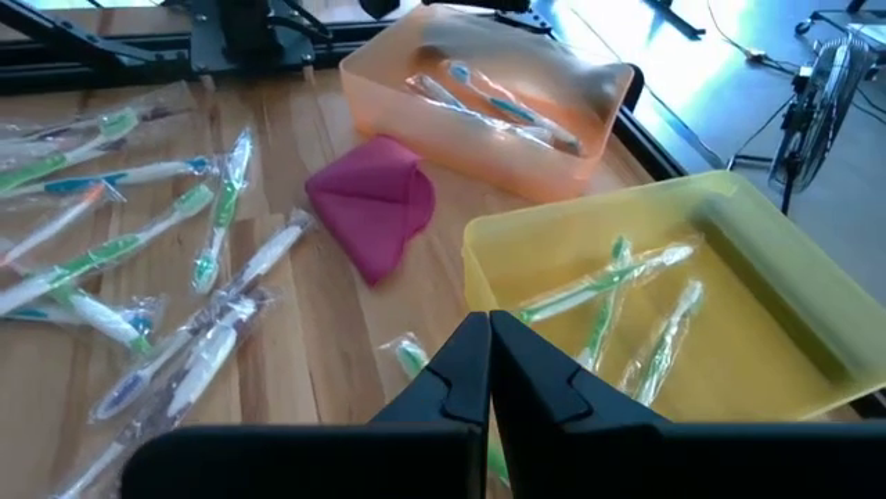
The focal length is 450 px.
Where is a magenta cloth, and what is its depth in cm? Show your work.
Pixel: (370, 191)
Endpoints: (334, 236), (421, 172)
Size in pixels = sqrt((421 - 334)**2 + (236 - 172)**2) = 108 px
Real size ~ 9.5 cm
Depth = focal length * real size / size in pixels = 450 * 9.5 / 108 = 39.6 cm
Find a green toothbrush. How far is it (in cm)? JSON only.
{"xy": [118, 124], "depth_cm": 39.6}
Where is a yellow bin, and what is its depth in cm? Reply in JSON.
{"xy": [780, 358], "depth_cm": 33.7}
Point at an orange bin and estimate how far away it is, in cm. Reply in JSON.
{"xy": [571, 89], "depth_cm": 51.7}
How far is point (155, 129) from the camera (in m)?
0.426
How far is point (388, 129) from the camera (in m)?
0.438
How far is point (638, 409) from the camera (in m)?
0.061
